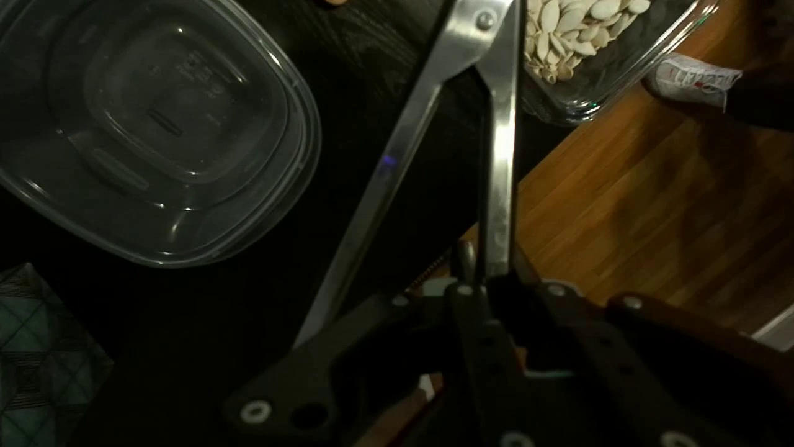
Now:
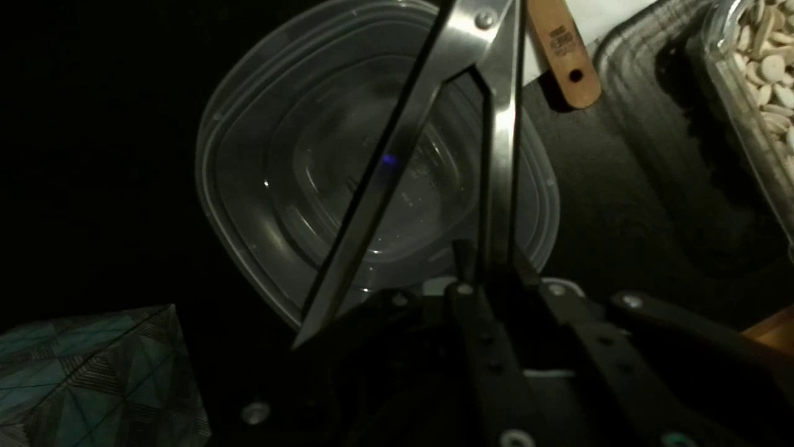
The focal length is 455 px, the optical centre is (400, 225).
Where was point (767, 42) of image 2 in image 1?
out of view
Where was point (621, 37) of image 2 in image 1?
out of view
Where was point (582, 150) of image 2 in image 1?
[357, 43]
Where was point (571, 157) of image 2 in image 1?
[349, 51]
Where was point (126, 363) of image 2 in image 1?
out of view
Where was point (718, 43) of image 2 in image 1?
out of view
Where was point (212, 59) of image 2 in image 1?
out of view
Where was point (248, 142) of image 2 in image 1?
[16, 98]
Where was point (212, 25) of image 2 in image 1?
out of view
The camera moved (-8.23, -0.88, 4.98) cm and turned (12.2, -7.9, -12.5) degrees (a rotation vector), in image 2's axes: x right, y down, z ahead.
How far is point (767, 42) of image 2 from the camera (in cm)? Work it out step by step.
Same point in image 1: out of view, so can't triangulate
Estimated depth ≈ 24.8 cm
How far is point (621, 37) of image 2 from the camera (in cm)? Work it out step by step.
Same point in image 1: out of view, so can't triangulate
Estimated depth ≈ 27.8 cm
